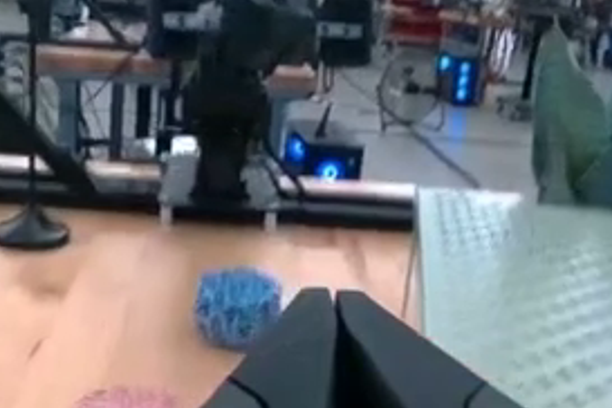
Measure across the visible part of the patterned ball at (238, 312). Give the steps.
Real size ≈ 5.8 cm
Edge pixels: (238, 267), (238, 348)
Size in pixels = 348 − 267 = 81 px
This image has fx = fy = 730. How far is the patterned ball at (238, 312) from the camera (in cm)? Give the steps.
Distance = focal length × real size ÷ size in pixels = 730 × 5.8 ÷ 81 = 52.3 cm
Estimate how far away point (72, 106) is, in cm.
210.4
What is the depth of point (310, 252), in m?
0.698
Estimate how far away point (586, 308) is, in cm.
28.6
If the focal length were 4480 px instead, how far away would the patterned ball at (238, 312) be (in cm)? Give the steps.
Distance = focal length × real size ÷ size in pixels = 4480 × 5.8 ÷ 81 = 320.8 cm
